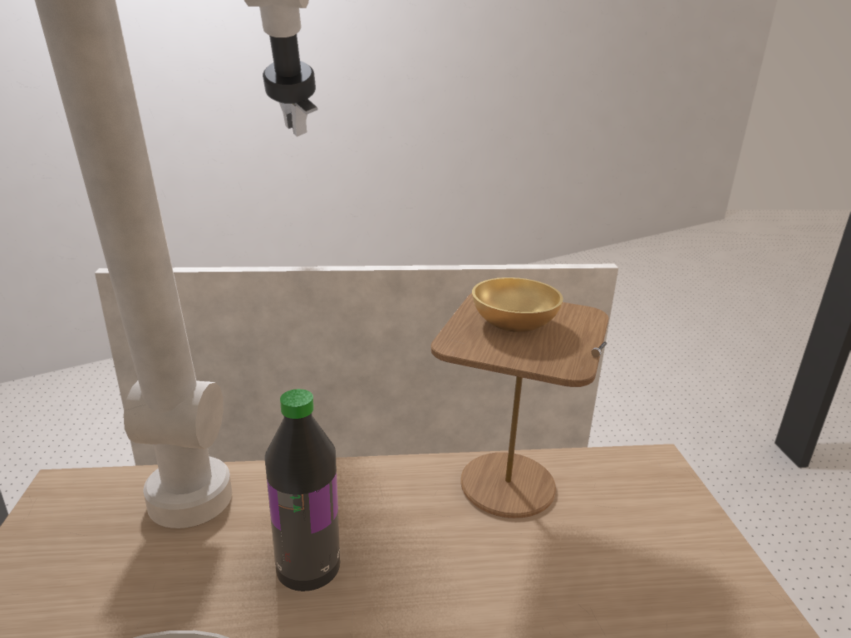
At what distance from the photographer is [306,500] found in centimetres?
58.6

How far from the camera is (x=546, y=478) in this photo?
0.794 metres

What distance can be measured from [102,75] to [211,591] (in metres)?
0.490

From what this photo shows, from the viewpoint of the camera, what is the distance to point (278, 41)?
36.18 inches

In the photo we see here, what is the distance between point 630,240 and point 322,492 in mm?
4295

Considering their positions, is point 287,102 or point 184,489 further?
point 287,102

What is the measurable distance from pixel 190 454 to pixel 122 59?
407 mm

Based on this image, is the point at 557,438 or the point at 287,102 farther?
the point at 557,438

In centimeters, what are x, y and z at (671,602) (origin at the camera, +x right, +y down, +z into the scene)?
(25.1, 28.9, 63.7)

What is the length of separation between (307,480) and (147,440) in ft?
0.700

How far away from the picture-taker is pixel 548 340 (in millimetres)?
673

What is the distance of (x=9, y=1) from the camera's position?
2120mm

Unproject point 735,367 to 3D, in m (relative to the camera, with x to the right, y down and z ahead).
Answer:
(1.417, 0.222, 2.852)

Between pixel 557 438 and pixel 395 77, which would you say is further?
pixel 395 77

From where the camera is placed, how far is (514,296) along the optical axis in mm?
737

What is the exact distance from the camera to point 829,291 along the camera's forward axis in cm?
204.0

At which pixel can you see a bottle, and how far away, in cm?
(302, 497), 58.4 cm

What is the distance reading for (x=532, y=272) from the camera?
1072 mm
